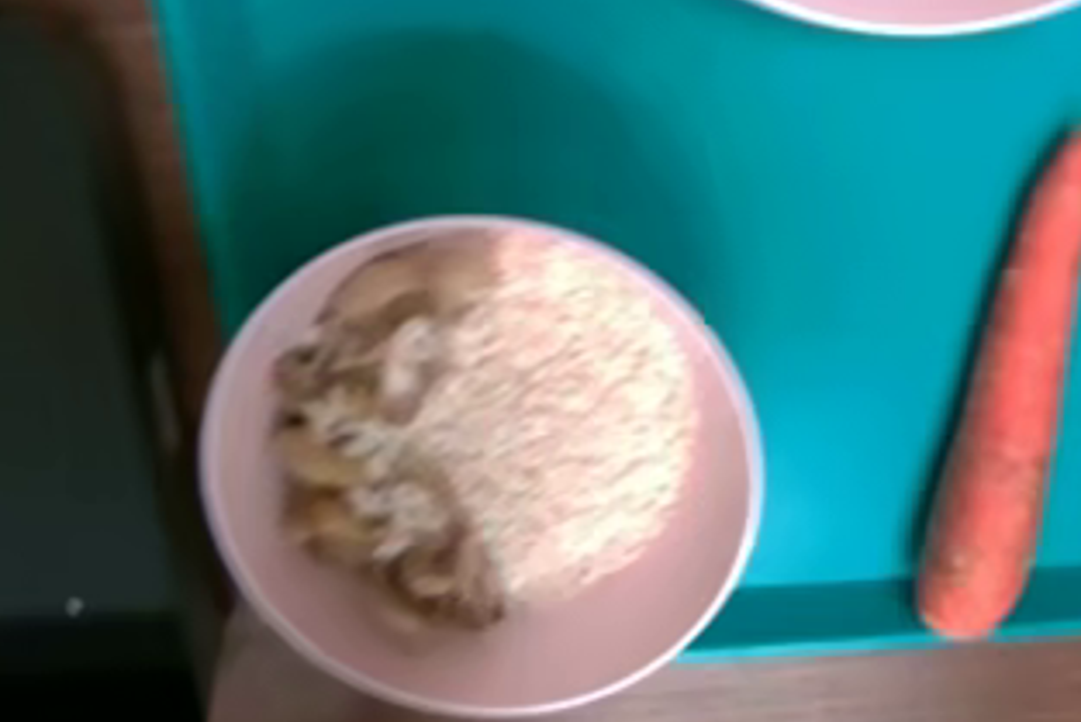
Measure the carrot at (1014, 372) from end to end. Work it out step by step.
Actual size ~ 12.3 cm
Edge pixels: (962, 636), (1060, 145)
Size in pixels = sqrt((1060 - 962)**2 + (636 - 145)**2) = 501 px
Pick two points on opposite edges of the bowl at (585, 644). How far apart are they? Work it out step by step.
Actual size ~ 12.0 cm
Edge pixels: (202, 468), (761, 468)
Size in pixels = 761 - 202 = 559 px
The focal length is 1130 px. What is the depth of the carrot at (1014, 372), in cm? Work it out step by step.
Depth = focal length * actual size / size in pixels = 1130 * 12.3 / 501 = 27.7 cm
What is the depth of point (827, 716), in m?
0.342
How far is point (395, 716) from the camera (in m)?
0.328
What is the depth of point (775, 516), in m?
0.307
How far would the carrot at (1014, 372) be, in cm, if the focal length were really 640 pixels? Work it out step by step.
Depth = focal length * actual size / size in pixels = 640 * 12.3 / 501 = 15.7 cm
